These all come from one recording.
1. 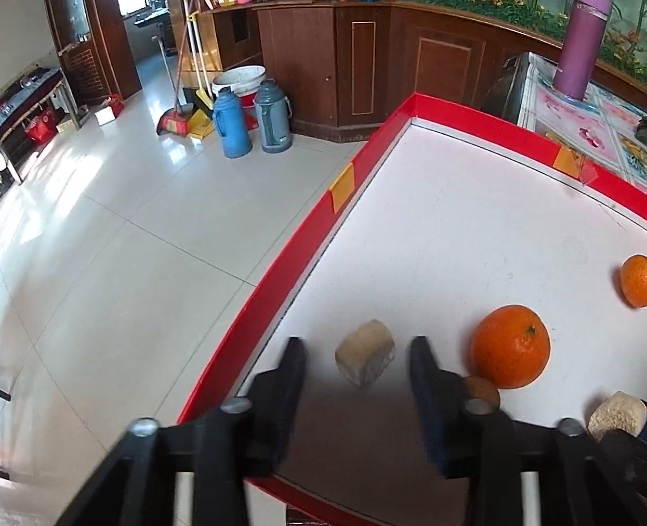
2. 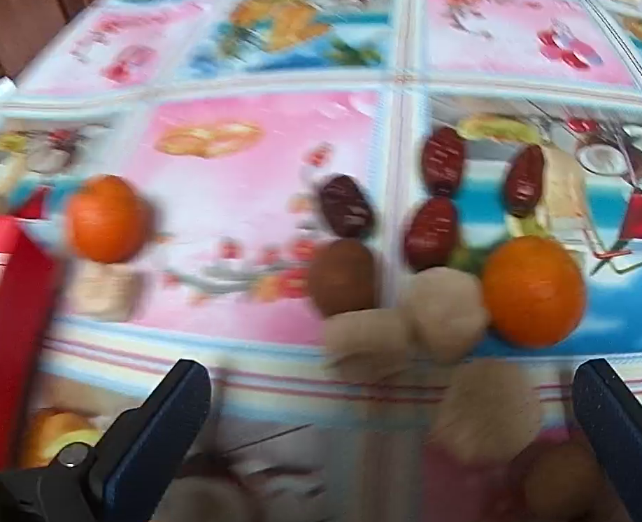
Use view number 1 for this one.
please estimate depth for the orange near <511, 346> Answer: 0.096 m.
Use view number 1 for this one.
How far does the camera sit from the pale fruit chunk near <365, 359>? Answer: 0.108 m.
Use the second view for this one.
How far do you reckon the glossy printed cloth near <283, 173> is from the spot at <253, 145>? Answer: 0.025 m.
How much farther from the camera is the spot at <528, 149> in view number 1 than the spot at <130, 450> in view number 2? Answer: 0.127 m.
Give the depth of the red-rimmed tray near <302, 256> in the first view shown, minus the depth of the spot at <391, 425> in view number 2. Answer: 0.031 m.
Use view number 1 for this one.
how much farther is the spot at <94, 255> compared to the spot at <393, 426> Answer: 1.120 m.
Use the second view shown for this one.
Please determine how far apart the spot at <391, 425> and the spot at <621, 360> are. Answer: 0.075 m.
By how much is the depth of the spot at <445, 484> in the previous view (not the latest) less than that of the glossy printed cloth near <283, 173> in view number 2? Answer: 0.077 m.
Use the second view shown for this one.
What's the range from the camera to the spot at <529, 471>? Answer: 0.097 m.
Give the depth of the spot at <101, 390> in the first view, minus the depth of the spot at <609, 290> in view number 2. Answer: 0.742 m.
